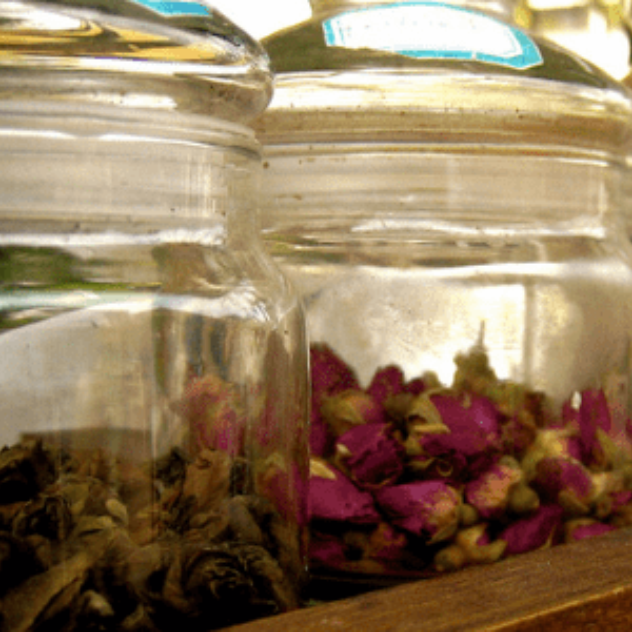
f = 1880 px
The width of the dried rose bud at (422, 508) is 1.4 cm.
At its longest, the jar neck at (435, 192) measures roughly 9.1 cm.
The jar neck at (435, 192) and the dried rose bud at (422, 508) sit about 8.4 cm from each other.
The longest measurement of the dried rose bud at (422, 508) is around 2.2 cm.
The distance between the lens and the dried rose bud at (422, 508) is 46.6 cm.
